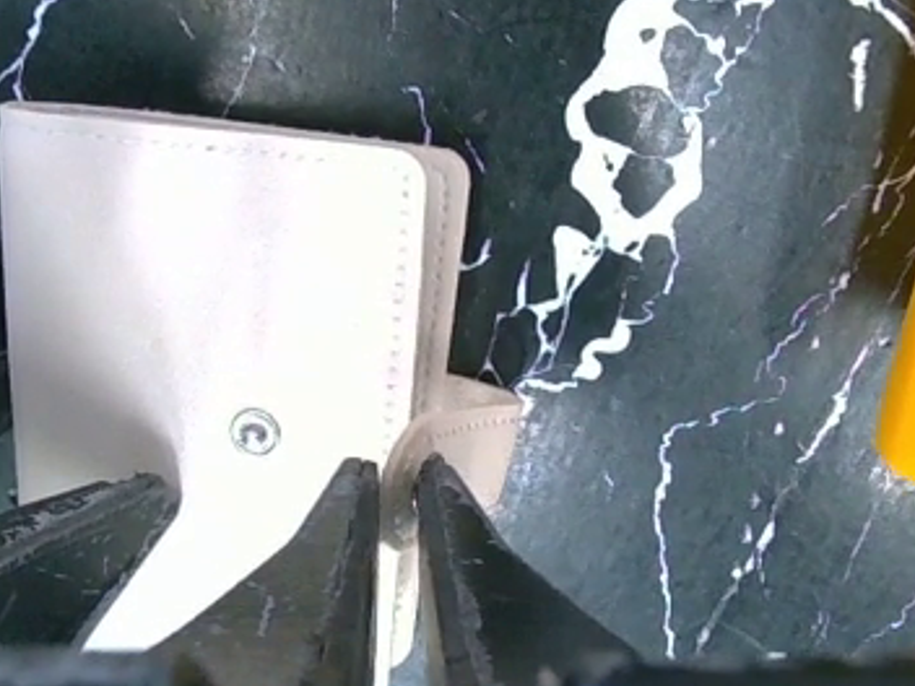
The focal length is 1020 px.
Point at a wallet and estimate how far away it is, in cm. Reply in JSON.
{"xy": [232, 292], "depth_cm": 16.5}
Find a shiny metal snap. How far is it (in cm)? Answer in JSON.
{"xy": [256, 430], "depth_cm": 17.2}
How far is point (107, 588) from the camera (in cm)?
17.1
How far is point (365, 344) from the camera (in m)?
0.16
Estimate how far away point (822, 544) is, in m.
0.19
